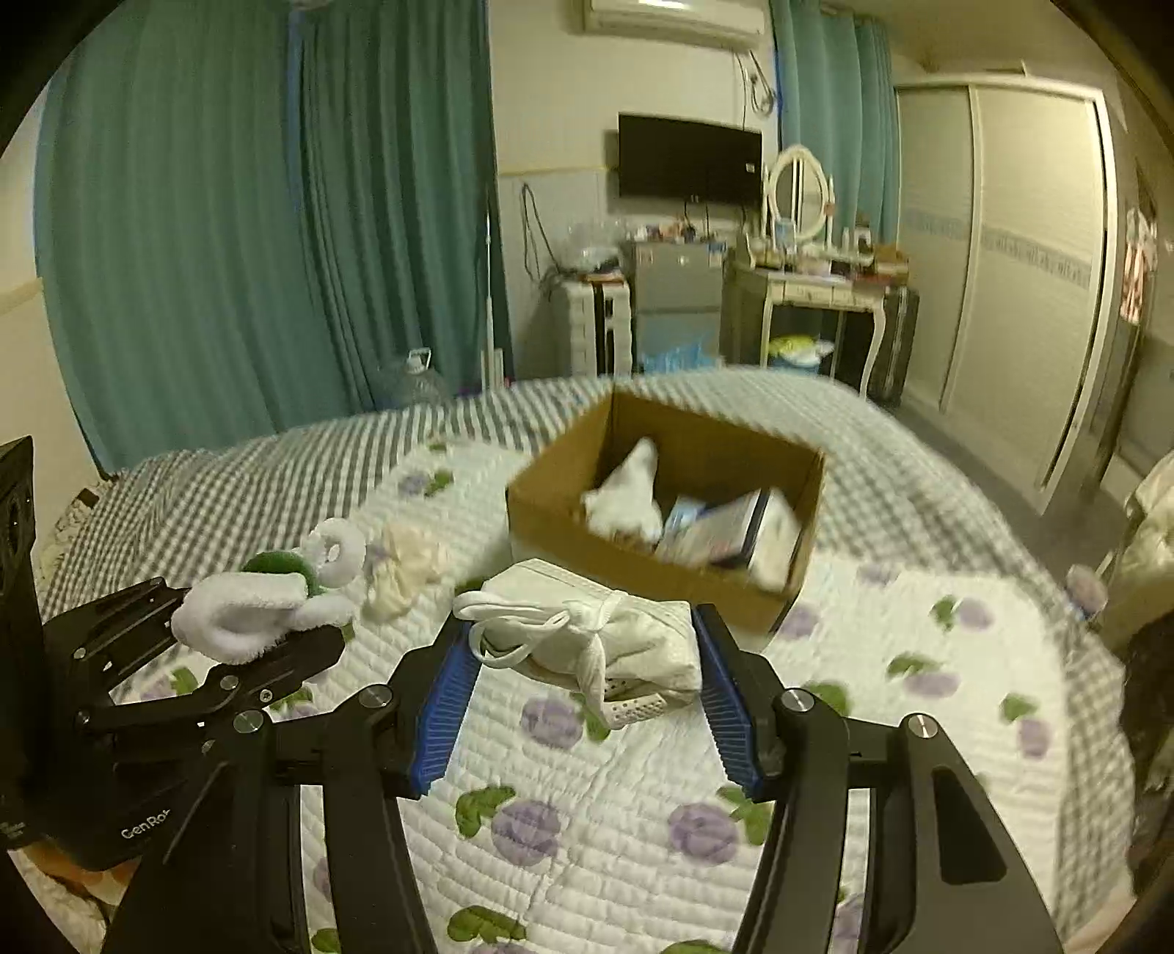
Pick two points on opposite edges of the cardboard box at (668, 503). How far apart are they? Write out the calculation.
Physical size ≈ 21.1 cm
Opposite edges: (532, 461), (812, 547)
Size in pixels = √((812 - 532)² + (547 - 461)²) = 293 px
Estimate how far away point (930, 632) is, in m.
0.300
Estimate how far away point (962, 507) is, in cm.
39.7
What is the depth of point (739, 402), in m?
0.621
